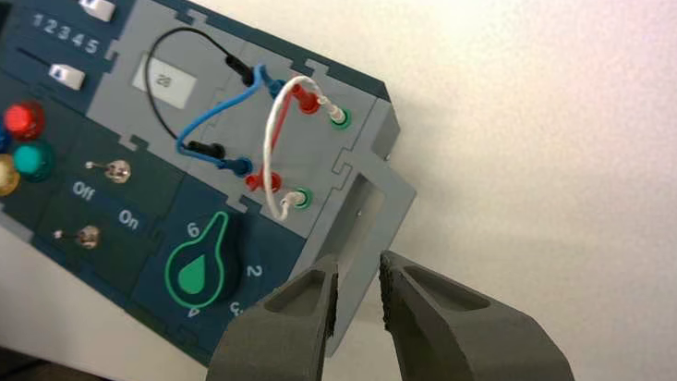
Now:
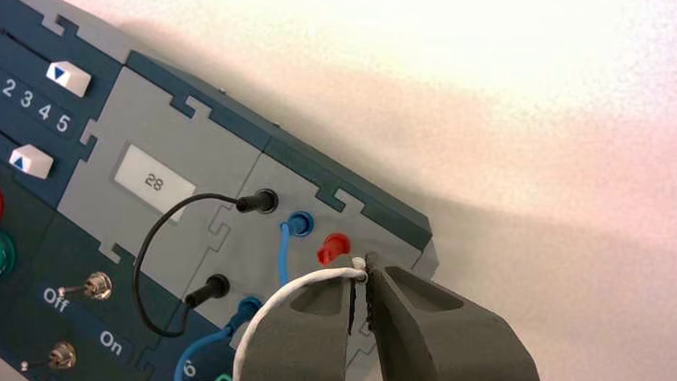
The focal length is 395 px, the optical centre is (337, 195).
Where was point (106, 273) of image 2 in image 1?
[125, 160]
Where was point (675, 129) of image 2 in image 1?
[595, 17]
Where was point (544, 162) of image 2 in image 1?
[489, 58]
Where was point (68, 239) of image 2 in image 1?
[95, 137]
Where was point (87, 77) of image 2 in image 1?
[112, 6]
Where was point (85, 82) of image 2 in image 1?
[110, 11]
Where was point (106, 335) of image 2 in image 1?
[125, 213]
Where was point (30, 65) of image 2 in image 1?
[67, 6]
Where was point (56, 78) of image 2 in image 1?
[88, 4]
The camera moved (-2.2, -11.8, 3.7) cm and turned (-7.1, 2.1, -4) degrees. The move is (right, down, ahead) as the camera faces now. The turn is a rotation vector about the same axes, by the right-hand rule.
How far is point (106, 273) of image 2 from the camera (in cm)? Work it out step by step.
Match in image 1: (125, 160)
Lens distortion: small
Corrected for the turn = (125, 160) rotated by (7.1, -2.1, 4) degrees = (106, 93)
Disparity in y = 93 − 273 = -180 px
Pixels from centre = 93 − 195 = -102 px
Depth = (focal length × move down − pixels from centre × move ahead) / disparity = (395 × (-11.8) − (-102) × 3.7) / (-180) = (-4661 − (-377.4)) / (-180) = -4283.6 / (-180) = 23.8 cm
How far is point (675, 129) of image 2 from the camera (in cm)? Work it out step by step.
Match in image 1: (595, 17)
Lens distortion: small
Corrected for the turn = (595, 17) rotated by (7.1, -2.1, 4) degrees = (604, -21)
Disparity in y = -21 − 129 = -150 px
Pixels from centre = -21 − 195 = -216 px
Depth = (focal length × move down − pixels from centre × move ahead) / disparity = (395 × (-11.8) − (-216) × 3.7) / (-150) = (-4661 − (-799.2)) / (-150) = -3861.8 / (-150) = 25.7 cm
